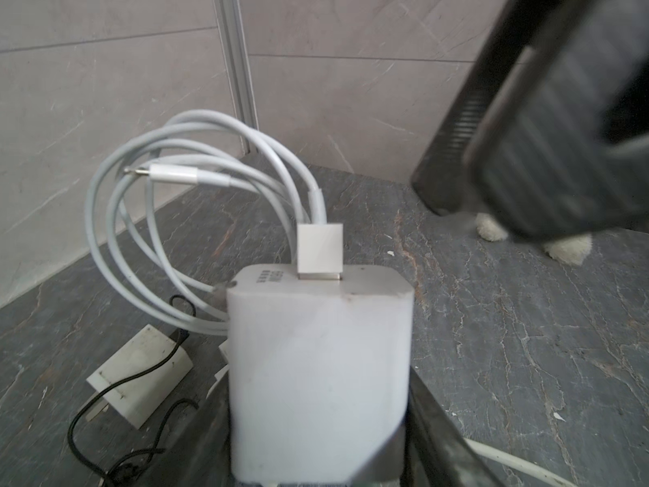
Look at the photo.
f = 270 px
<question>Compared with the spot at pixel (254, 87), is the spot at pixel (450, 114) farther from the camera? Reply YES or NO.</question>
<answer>NO.</answer>
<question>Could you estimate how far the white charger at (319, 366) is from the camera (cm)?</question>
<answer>About 7.2 cm.</answer>
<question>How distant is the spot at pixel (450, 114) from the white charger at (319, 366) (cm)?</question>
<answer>About 7.9 cm, straight-line.</answer>
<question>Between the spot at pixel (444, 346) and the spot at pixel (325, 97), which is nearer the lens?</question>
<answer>I'd say the spot at pixel (444, 346).</answer>
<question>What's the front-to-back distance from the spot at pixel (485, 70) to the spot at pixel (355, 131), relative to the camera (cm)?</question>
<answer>47.1 cm, approximately.</answer>
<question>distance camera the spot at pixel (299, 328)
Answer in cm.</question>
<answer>Close to 7.1 cm.</answer>
